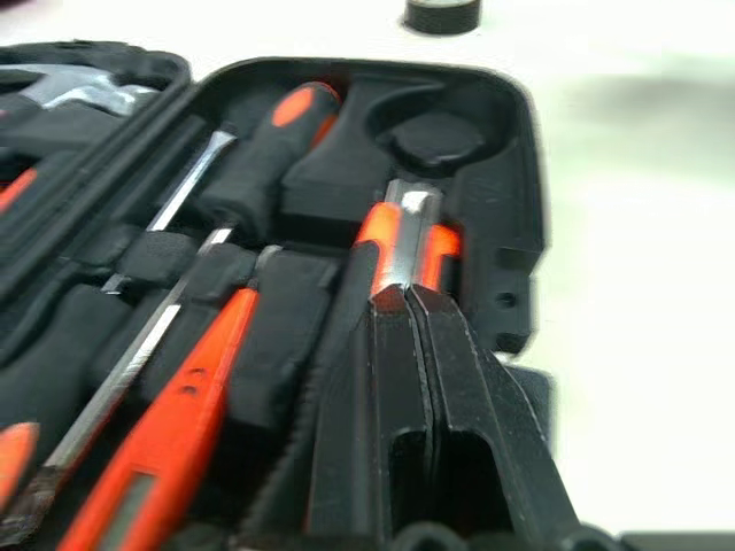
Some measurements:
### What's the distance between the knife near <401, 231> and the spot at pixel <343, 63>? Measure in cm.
Approximately 10.2cm.

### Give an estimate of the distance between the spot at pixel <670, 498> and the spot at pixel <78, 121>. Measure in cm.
Approximately 22.8cm.

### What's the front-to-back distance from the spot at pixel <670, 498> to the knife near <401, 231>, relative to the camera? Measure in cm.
Approximately 3.2cm.

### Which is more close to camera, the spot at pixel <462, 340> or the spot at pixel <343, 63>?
The spot at pixel <462, 340>.

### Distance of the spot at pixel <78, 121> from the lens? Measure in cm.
Approximately 17.7cm.

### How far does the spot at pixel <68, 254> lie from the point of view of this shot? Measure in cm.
Approximately 12.9cm.

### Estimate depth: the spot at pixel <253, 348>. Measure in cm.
Approximately 11.2cm.

